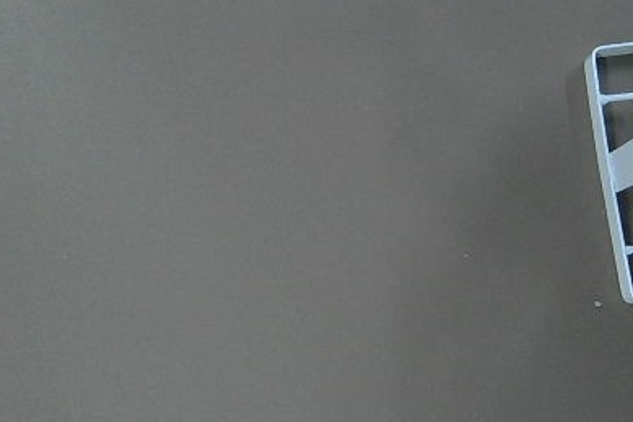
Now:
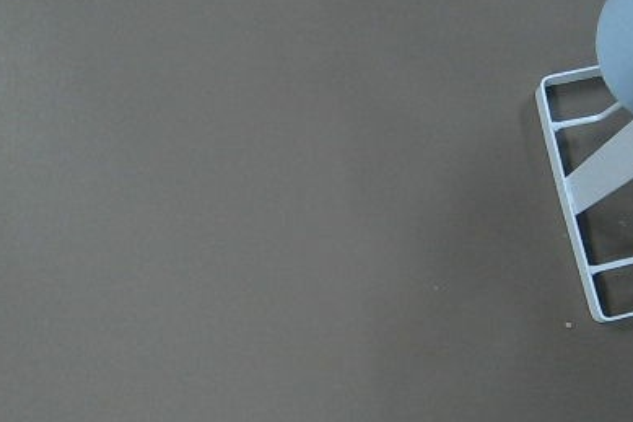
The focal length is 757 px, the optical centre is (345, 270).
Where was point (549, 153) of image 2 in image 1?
[593, 127]
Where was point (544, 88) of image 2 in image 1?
[595, 59]
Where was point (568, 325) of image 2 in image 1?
[597, 304]
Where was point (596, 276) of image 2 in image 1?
[631, 256]
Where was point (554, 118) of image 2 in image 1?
[602, 90]
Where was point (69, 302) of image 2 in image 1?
[89, 242]
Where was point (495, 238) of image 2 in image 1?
[530, 210]
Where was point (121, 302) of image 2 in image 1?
[143, 246]
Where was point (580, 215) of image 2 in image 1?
[620, 193]
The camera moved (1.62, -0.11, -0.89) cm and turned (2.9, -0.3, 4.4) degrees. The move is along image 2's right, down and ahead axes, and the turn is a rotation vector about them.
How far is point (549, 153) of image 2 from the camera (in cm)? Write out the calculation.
Same point in image 1: (593, 127)
Lens distortion: small
Without the rotation = (593, 127) rotated by (-2.9, 0.3, -4.4) degrees = (585, 148)
Parallax in x = 585 − 549 = 36 px
Pixels from centre = 585 − 345 = 240 px
Depth = (focal length × move right − pixels from centre × move ahead) ÷ parallax = (757 × 1.62 − 240 × (-0.89)) ÷ 36 = (1226.34 − (-213.6)) ÷ 36 = 1439.94 ÷ 36 = 40.0 cm
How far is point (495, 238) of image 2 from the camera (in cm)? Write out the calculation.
Same point in image 1: (530, 210)
Lens distortion: small
Without the rotation = (530, 210) rotated by (-2.9, 0.3, -4.4) degrees = (530, 234)
Parallax in x = 530 − 495 = 35 px
Pixels from centre = 530 − 345 = 185 px
Depth = (focal length × move right − pixels from centre × move ahead) ÷ parallax = (757 × 1.62 − 185 × (-0.89)) ÷ 35 = (1226.34 − (-164.65)) ÷ 35 = 1390.99 ÷ 35 = 39.7 cm
